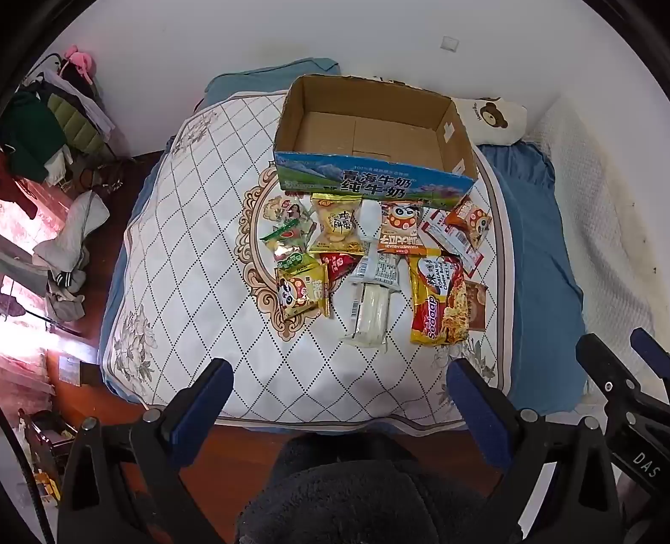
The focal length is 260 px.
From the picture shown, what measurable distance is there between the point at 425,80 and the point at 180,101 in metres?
1.443

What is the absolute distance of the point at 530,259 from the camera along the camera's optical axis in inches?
34.08

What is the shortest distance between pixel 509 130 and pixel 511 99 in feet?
0.831

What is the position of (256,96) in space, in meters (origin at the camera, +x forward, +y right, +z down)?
(0.573, -0.213, -0.481)

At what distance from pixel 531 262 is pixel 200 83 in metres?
1.923

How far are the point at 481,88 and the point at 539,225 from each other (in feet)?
2.631

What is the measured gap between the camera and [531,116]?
1029mm

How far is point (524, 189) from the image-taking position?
985 millimetres

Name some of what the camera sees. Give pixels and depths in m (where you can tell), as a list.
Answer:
- quilted white mat (201, 233)
- yellow bag (339, 225)
- empty cardboard box (454, 136)
- bear-print pillow (489, 116): 0.989 m
- clear white packet (371, 309)
- dark fleece sleeve (349, 500)

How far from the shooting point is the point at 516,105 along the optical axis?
956 millimetres

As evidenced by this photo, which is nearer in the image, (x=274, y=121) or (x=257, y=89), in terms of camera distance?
(x=274, y=121)

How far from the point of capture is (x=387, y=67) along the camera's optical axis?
1.019m

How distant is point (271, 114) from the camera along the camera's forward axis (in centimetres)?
54.8

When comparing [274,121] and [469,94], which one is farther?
[469,94]

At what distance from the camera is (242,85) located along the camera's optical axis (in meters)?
1.033

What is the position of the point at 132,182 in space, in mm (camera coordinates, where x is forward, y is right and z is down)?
(1436, -1507, -691)

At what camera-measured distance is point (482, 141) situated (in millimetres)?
1047
